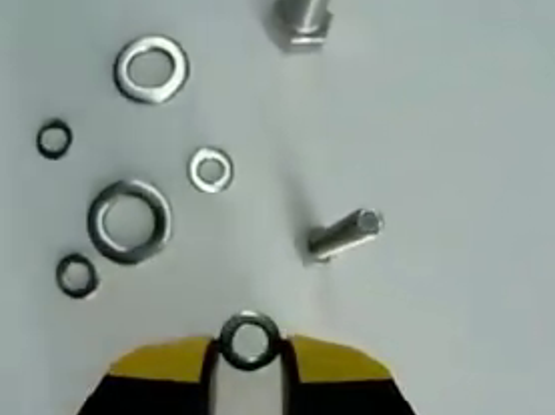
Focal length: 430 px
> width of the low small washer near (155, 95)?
3.4 cm.
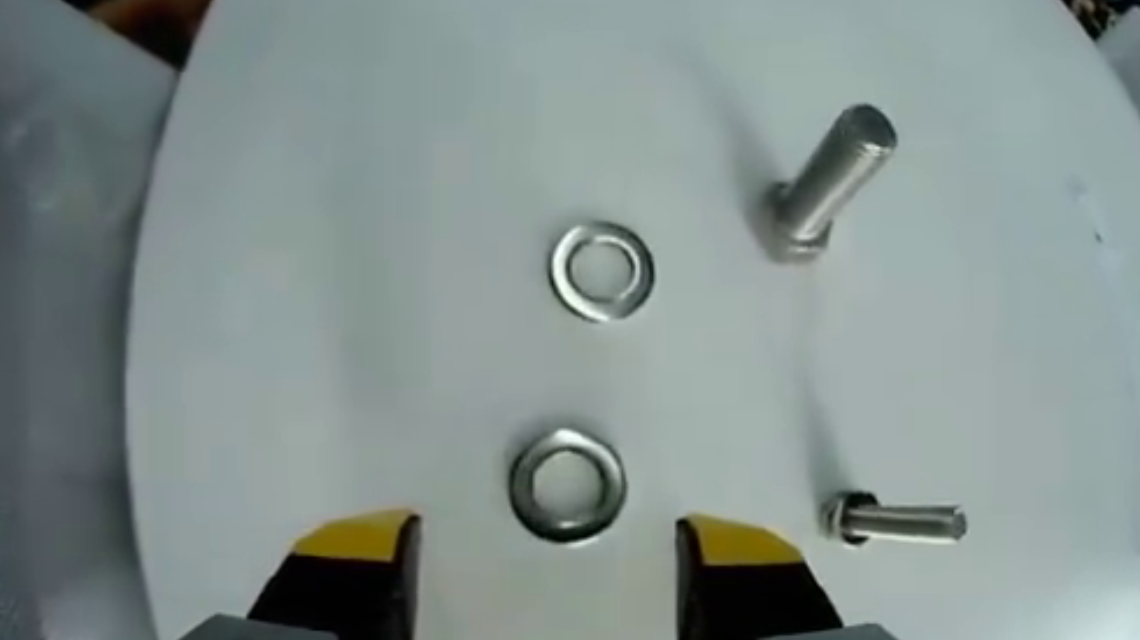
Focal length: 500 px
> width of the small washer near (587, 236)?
3.6 cm.
